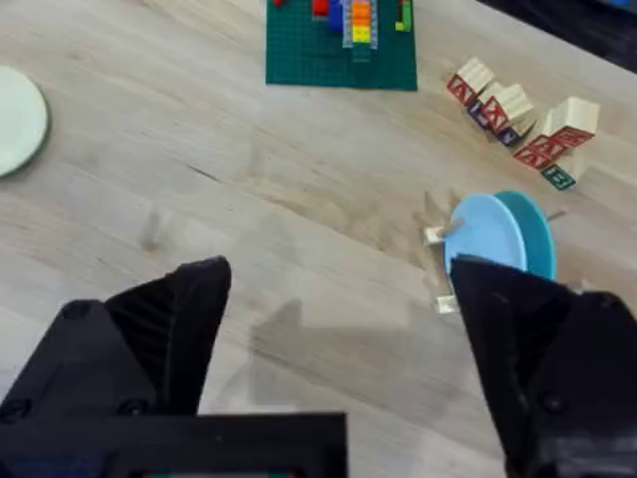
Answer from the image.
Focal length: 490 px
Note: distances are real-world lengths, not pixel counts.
A straight line from pixel (23, 154) to pixel (328, 61) would be 30.6cm long.
Pixel (372, 59) lies at roughly 51.1cm from the camera.
The estimated depth of pixel (328, 61) from the camera is 50.6cm.
Measured from the camera, pixel (162, 67) is 49.1cm away.
